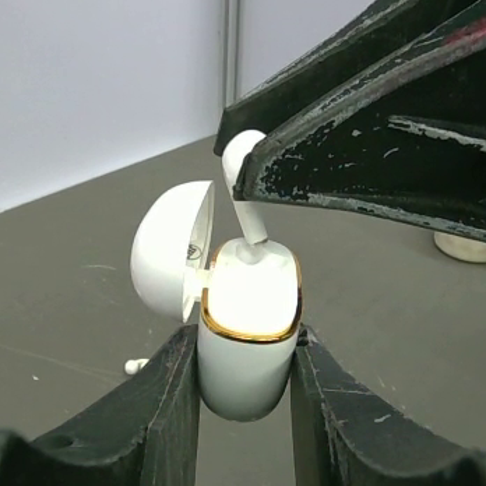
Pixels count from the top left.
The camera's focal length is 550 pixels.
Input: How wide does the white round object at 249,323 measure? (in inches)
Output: 0.8 inches
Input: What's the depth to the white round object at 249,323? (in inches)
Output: 4.6 inches
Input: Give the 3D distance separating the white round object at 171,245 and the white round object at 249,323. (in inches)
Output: 1.0 inches
